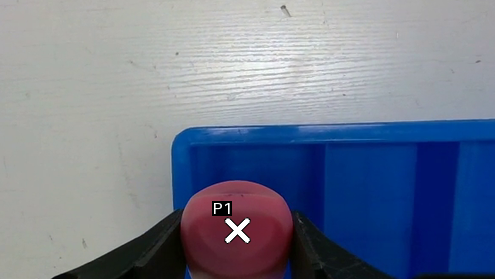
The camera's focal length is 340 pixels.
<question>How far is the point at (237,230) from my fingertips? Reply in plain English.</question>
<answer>Straight-line range from the fingertips to the point at (237,230): 1.0 in.</answer>
